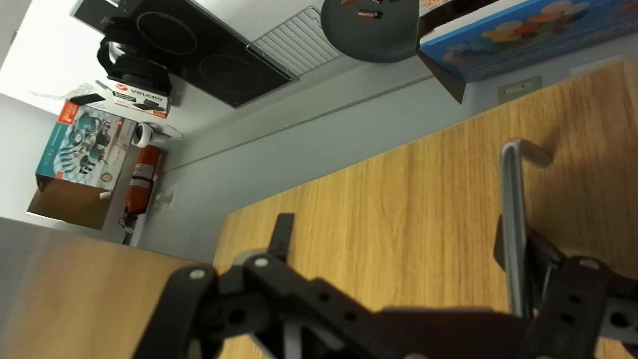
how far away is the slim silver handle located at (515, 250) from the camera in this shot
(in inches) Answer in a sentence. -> Relative to the camera, the slim silver handle located at (515, 250) sits at a depth of 5.5in.
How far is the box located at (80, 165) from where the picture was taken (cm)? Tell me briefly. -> The depth of the box located at (80, 165) is 141.4cm.
